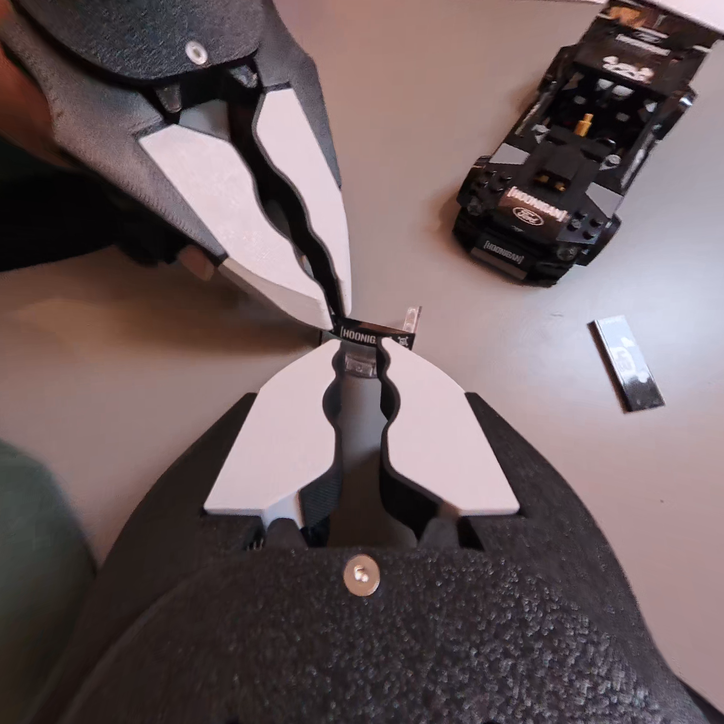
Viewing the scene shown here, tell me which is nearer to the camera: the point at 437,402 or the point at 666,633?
the point at 437,402

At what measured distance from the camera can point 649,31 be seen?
173mm

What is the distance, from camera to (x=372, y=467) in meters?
0.147

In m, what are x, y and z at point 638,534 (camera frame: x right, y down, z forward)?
(0.122, 0.076, 0.134)

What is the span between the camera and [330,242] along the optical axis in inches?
5.33

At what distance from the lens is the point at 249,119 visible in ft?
0.404

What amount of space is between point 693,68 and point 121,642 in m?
0.314

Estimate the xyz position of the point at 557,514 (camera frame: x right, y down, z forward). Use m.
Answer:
(0.040, 0.031, 0.062)

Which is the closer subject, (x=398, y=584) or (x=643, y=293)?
(x=398, y=584)

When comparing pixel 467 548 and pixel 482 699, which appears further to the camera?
pixel 467 548

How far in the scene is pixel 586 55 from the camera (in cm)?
15.4

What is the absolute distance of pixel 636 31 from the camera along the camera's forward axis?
174mm

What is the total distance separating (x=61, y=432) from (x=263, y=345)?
0.375ft

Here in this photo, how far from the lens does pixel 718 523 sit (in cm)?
13.3

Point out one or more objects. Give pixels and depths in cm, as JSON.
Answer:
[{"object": "car", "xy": [568, 176], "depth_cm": 14.1}]

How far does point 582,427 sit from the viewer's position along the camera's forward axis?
5.77 inches

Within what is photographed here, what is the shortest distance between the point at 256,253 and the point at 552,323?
150 millimetres

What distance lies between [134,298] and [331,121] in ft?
0.561
